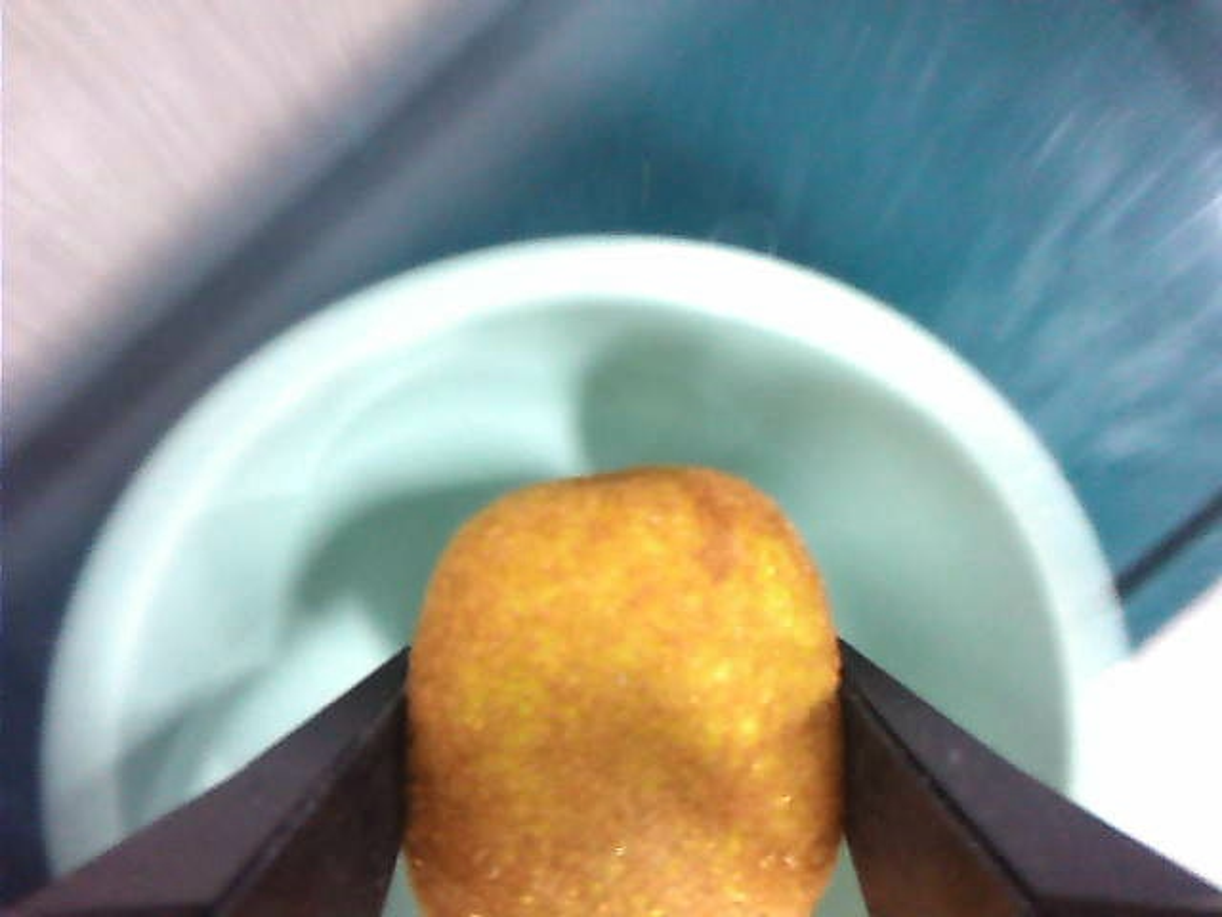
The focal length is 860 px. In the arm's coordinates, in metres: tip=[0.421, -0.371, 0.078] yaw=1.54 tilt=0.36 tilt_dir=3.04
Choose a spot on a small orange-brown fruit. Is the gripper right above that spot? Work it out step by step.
Small orange-brown fruit: at (629, 698)
Going straight down, the gripper lands at: (632, 667)
Error right in the picture ≈ -0.001 m
Error up in the picture ≈ 0.004 m
Picture right, in the arm's axes = (cos(yaw), sin(yaw)) = (cos(1.54), sin(1.54)) = (0.031, 1.000)
Picture up, in the arm's axes = (-sin(yaw), cos(yaw)) = (-1.000, 0.031)
Move = error right × picture right + error up × picture up = -0.001 × (0.031, 1.000) + 0.004 × (-1.000, 0.031) = (-0.004, -0.001) m
Target = tip + move = (0.421, -0.371) + (-0.004, -0.001) = (0.417, -0.372) m
Distance to move = √((-0.004)² + (-0.001)²) = 0.004 m
Lined up (within 0.02 m)? 0.004 < 0.02, so yes
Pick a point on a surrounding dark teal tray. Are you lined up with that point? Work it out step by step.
Surrounding dark teal tray: at (1070, 213)
Going straight down, the gripper lands at: (632, 667)
Error right in the picture ≈ 0.084 m
Error up in the picture ≈ 0.075 m
Picture right, in the arm's axes = (cos(yaw), sin(yaw)) = (cos(1.54), sin(1.54)) = (0.031, 1.000)
Picture up, in the arm's axes = (-sin(yaw), cos(yaw)) = (-1.000, 0.031)
Move = error right × picture right + error up × picture up = 0.084 × (0.031, 1.000) + 0.075 × (-1.000, 0.031) = (-0.072, 0.086) m
Target = tip + move = (0.421, -0.371) + (-0.072, 0.086) = (0.349, -0.285) m
Distance to move = √((-0.072)² + 0.086²) = 0.112 m
Lined up (within 0.02 m)? 0.112 ≥ 0.02, so no
